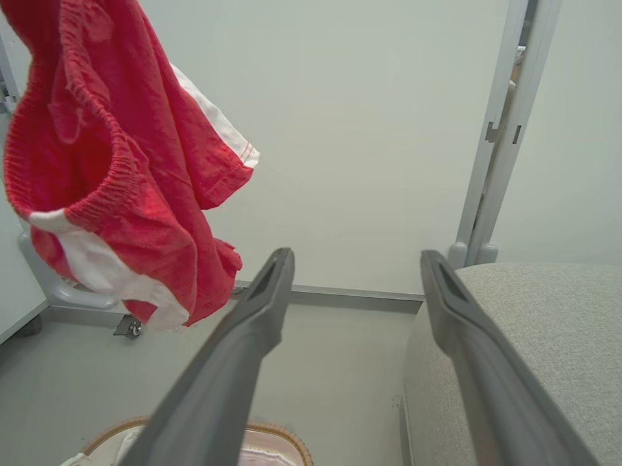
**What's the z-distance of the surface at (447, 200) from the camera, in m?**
0.670 m

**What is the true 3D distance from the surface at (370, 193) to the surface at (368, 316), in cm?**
34.7 cm

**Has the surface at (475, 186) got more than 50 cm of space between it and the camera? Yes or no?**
yes

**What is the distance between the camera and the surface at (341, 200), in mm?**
715 mm

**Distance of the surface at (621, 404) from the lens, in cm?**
20.9 cm

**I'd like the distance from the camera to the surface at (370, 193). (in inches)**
27.4 in

